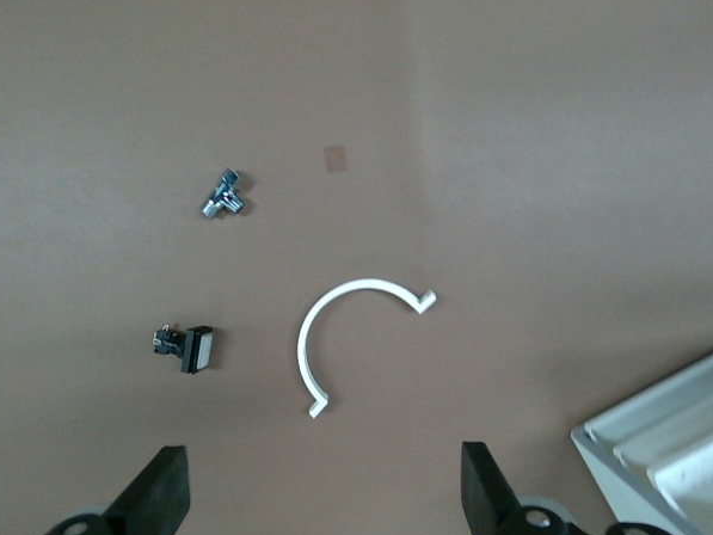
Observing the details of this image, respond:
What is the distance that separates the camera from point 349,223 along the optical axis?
21.12 inches

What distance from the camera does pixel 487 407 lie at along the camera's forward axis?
548 millimetres

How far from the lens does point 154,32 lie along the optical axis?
52.4cm

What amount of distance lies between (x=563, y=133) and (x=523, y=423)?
0.34 metres

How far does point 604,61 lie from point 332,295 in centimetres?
41.1

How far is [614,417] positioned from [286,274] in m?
0.42

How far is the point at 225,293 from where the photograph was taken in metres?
0.54

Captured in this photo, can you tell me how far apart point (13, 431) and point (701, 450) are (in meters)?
0.73

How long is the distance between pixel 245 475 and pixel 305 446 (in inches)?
3.21

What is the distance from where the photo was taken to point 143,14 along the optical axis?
0.52m

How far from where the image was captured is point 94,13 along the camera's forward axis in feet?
1.71

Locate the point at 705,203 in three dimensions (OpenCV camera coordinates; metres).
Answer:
(0.408, -0.075, 0.538)

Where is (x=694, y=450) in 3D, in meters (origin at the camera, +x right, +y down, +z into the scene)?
(0.299, 0.162, 0.402)

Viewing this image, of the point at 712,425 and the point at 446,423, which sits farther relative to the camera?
the point at 446,423

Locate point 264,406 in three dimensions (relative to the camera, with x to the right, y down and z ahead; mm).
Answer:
(-109, 166, 546)

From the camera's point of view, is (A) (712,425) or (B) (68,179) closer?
(A) (712,425)

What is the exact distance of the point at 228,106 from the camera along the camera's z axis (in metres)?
0.53

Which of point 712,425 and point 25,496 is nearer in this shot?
point 712,425

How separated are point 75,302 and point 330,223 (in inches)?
12.31

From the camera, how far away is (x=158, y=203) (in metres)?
0.53

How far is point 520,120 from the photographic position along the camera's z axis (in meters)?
0.53
